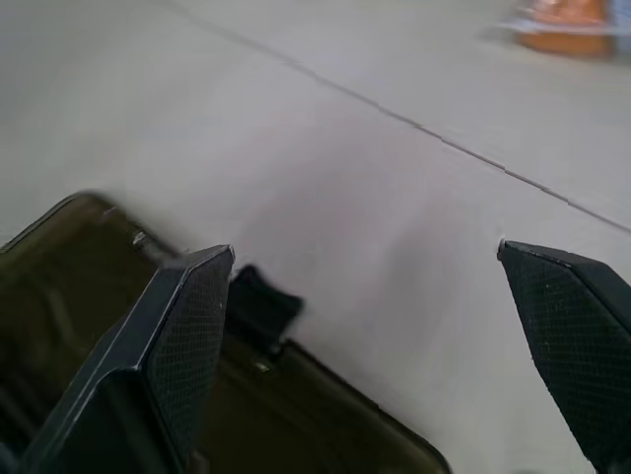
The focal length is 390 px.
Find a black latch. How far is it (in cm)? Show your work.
Pixel: (258, 307)
Opposite edges: (241, 335), (273, 286)
Size in the image = √((273 - 241)² + (335 - 286)²) = 59 px
True size ≈ 2.6 cm
Depth = focal length · true size / size in the image = 390 · 2.6 / 59 = 17.2 cm
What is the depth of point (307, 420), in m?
0.148
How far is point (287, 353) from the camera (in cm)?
16.1
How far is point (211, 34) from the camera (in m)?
0.280
